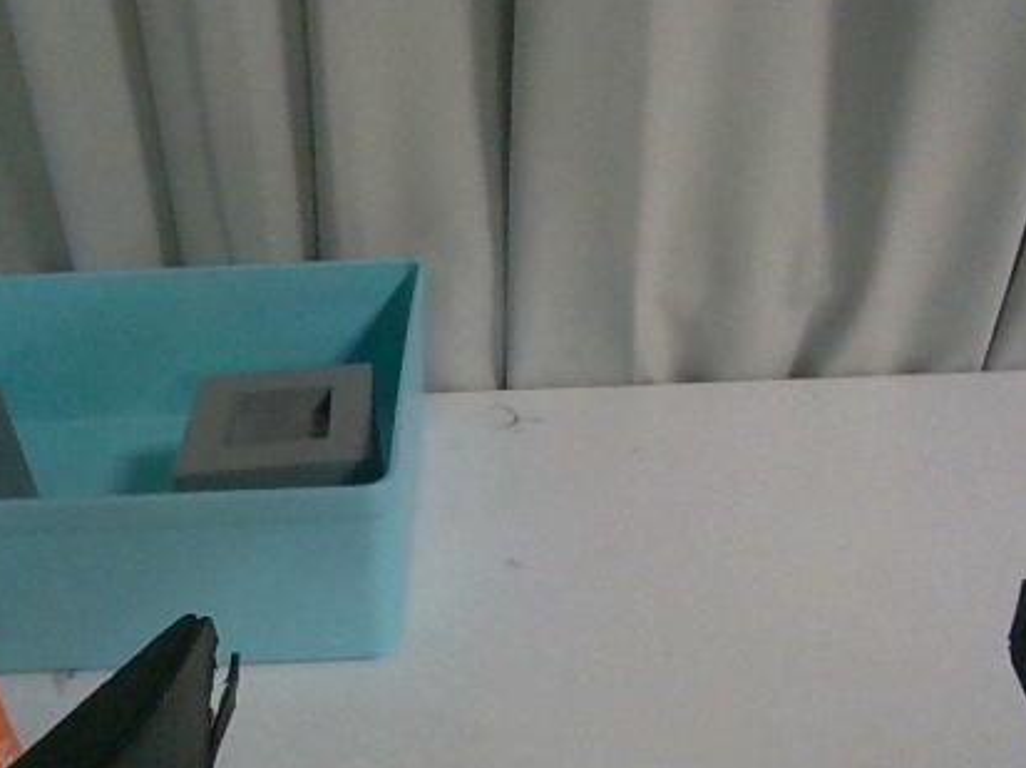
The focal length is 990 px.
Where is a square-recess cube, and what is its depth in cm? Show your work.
Position in the image: (291, 426)
Endpoints: (184, 434), (370, 423)
Apparent size = sqrt((370 - 184)^2 + (434 - 423)^2) = 186 px
Actual size: about 8.8 cm
Depth = focal length * actual size / apparent size = 990 * 8.8 / 186 = 46.8 cm
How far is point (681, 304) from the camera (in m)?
0.64
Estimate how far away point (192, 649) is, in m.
0.09
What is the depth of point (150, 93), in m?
0.56
